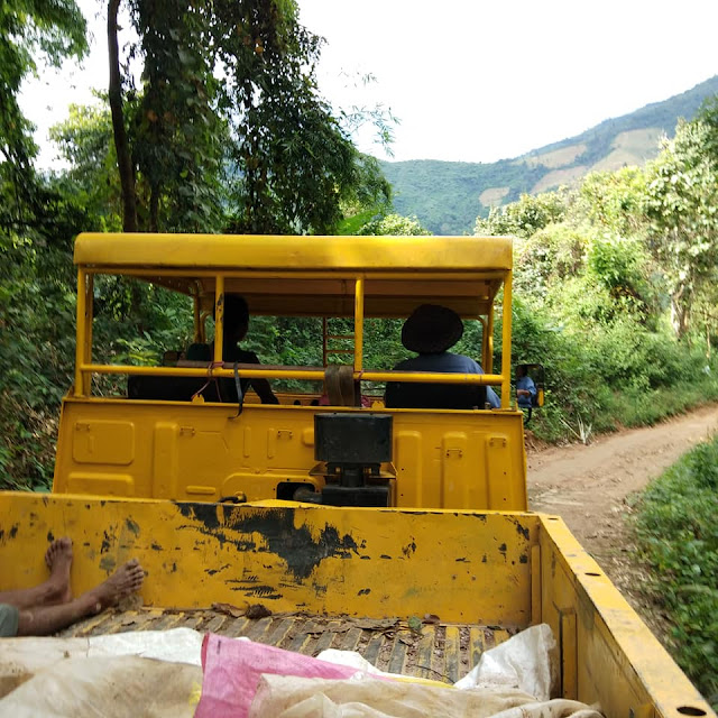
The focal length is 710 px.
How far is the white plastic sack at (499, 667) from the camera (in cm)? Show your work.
Edges: (454, 684), (554, 684)
Physical size ≈ 31.2 cm
Size in pixels = 554 − 454 = 100 px
Depth = focal length × physical size / size in pixels = 710 × 31.2 / 100 = 221.5 cm
